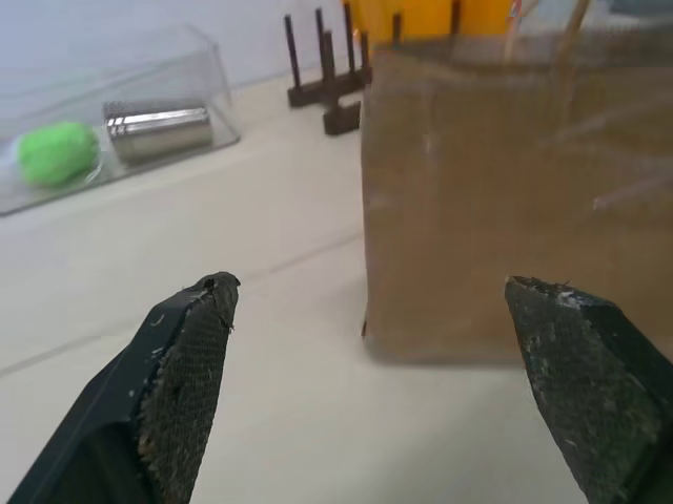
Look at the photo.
Operator: As seen in the photo, which lies farther from the camera: pixel (217, 397) or pixel (387, 305)?
Robot: Pixel (387, 305) is farther.
Operator: Where along the depth axis is pixel (182, 121), counting from the camera?
Robot: The camera is 40.2 centimeters from pixel (182, 121).
Operator: Which sits closer to the camera, pixel (184, 425) or pixel (426, 187), in this frame?
Robot: Pixel (184, 425), I think.
Operator: Depth to pixel (172, 363), please.
Robot: I'd estimate 6.7 centimeters.
Operator: How far is pixel (182, 121) from pixel (387, 305)?
Robot: Around 31.7 centimeters.
Operator: What depth would a depth sensor at the camera report for pixel (196, 395)?
Robot: 7.6 centimeters from the camera.
